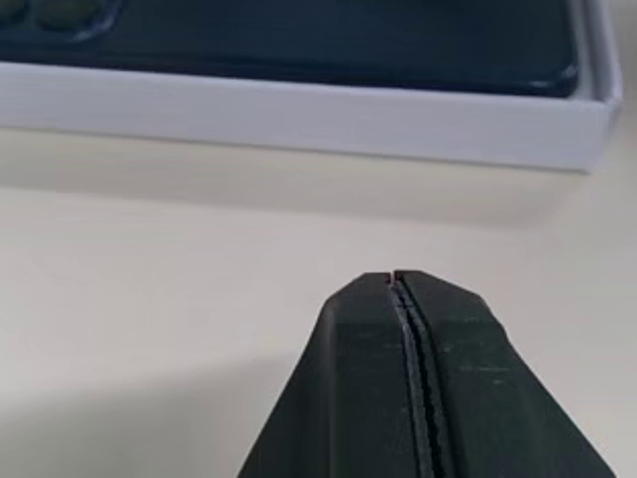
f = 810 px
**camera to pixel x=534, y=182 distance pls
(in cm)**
18.3 cm or so.

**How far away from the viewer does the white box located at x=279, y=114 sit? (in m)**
It's about 0.182 m away.

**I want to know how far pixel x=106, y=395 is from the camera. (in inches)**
The depth is 5.7 in.

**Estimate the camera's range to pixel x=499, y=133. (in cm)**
Approximately 18.0 cm.

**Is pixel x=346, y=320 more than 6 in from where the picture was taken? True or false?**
false

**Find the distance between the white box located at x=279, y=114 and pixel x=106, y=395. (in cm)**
My estimate is 7.4 cm.

